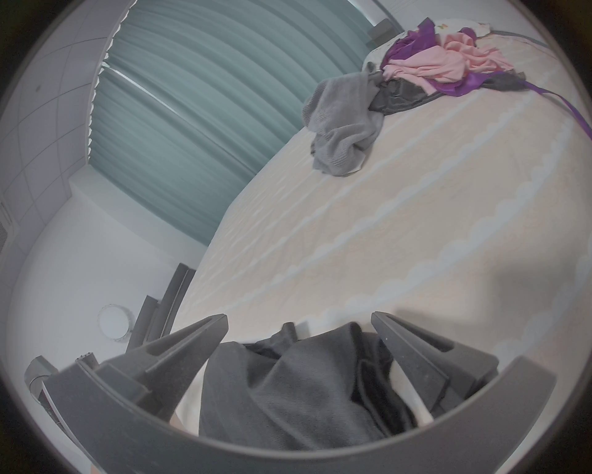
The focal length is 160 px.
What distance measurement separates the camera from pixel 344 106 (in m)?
0.217

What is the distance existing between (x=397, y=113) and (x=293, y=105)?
1214 mm

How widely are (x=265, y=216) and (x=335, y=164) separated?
25.6cm

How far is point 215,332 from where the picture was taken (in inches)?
2.92

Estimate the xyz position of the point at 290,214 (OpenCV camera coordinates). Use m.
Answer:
(-0.009, -0.043, 0.307)

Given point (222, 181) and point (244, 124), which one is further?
point (222, 181)

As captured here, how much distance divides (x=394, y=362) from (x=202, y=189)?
208.7cm

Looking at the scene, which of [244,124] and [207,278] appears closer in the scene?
[207,278]

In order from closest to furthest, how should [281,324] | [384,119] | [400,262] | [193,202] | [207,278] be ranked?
[400,262] < [281,324] < [384,119] < [207,278] < [193,202]

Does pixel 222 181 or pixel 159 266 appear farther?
pixel 159 266

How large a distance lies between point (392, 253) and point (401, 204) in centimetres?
5.5

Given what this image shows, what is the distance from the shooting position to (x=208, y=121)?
45.14 inches

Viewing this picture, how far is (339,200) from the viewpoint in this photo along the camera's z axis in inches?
8.57

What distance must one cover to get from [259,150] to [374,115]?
1.355 metres

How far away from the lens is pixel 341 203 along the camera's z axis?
0.212 meters

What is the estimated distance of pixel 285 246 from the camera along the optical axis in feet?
0.853

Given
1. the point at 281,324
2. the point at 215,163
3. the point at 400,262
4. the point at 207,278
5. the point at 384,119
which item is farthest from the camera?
the point at 215,163

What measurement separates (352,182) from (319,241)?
98mm

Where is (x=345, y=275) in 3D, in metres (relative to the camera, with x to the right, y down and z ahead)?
(0.048, 0.037, 0.148)

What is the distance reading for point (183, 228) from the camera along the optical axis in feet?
7.139

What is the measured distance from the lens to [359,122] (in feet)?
0.741

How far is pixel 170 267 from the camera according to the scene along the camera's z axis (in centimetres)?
201.8

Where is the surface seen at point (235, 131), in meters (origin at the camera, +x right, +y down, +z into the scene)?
(-0.545, -0.955, 1.236)
